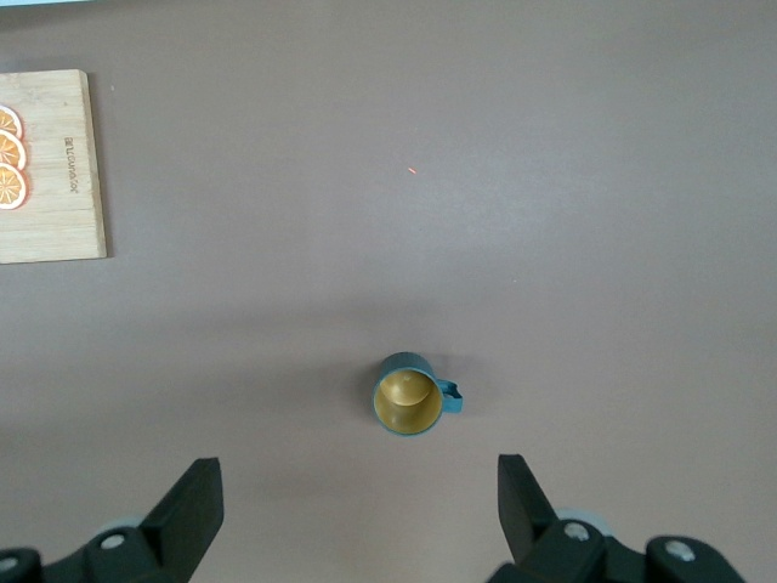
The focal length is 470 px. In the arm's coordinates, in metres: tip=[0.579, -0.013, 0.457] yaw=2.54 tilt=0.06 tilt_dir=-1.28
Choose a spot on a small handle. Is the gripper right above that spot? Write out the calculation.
Small handle: pixel (452, 397)
Spot straight below the gripper: (396, 311)
Error right in the picture ≈ 0.065 m
Error up in the picture ≈ -0.093 m
Picture right, in the arm's axes = (cos(yaw), sin(yaw)) = (cos(2.54), sin(2.54)) = (-0.824, 0.566)
Picture up, in the arm's axes = (-sin(yaw), cos(yaw)) = (-0.566, -0.824)
Move = error right · picture right + error up · picture up = 0.065 · (-0.824, 0.566) + (-0.093) · (-0.566, -0.824) = (-0.001, 0.113) m
Target = tip + move = (0.579, -0.013) + (-0.001, 0.113) = (0.578, 0.100) m
Length of the move = √((-0.001)² + 0.113²) = 0.113 m
Lined up (within 0.02 m)? 0.113 ≥ 0.02, so no
